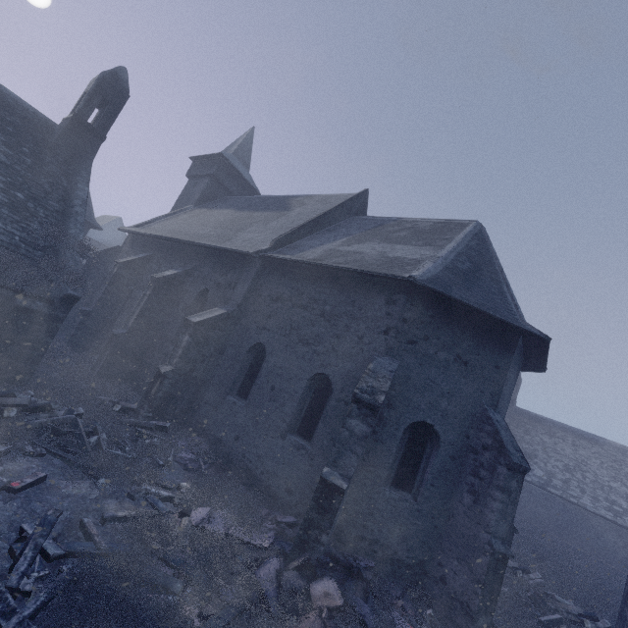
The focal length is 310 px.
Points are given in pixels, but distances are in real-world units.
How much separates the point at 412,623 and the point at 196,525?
5.01m

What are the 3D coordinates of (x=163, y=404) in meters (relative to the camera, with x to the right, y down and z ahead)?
(-5.00, 3.01, 10.42)

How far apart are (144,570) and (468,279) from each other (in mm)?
9770

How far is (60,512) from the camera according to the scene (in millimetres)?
5422

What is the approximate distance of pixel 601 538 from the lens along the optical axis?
23.0 meters

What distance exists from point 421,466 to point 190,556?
5600 mm

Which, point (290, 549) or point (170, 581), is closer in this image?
point (170, 581)

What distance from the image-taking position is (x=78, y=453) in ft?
23.4

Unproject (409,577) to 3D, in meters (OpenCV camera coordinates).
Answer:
(2.32, 6.40, 7.62)

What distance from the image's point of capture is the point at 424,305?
8602 mm

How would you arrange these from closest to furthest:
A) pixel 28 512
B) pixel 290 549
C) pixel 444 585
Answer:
pixel 28 512
pixel 290 549
pixel 444 585

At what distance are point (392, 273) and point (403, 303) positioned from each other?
0.89 metres

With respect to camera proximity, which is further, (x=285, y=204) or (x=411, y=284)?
(x=285, y=204)

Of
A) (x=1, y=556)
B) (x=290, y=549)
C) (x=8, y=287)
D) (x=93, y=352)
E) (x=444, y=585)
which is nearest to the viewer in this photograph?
(x=1, y=556)

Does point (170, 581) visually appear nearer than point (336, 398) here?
Yes

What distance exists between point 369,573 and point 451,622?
1944 millimetres

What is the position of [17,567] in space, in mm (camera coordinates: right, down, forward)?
(-3914, 3345, 4141)

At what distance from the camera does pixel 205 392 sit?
11469 mm

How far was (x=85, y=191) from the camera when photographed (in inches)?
493

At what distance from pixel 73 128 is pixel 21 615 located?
16.2m

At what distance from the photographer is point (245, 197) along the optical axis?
72.5ft

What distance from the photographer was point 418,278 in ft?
27.5

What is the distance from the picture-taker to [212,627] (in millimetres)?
4371
